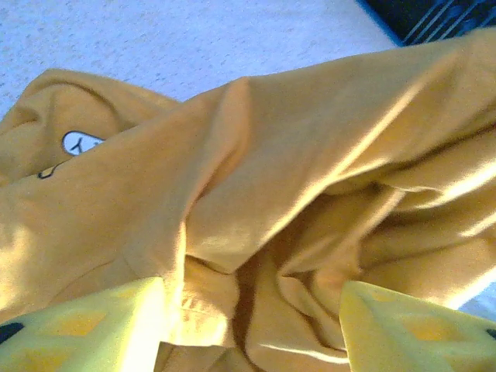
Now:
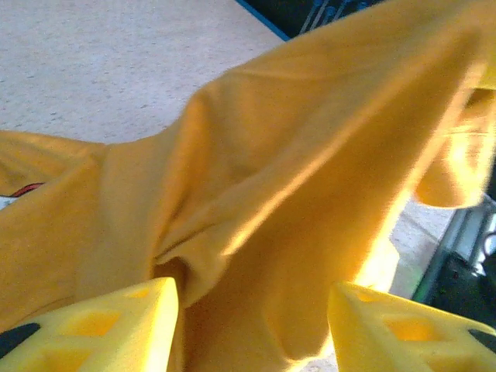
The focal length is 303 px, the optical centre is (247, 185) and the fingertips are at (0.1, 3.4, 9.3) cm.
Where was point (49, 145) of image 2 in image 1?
[157, 102]
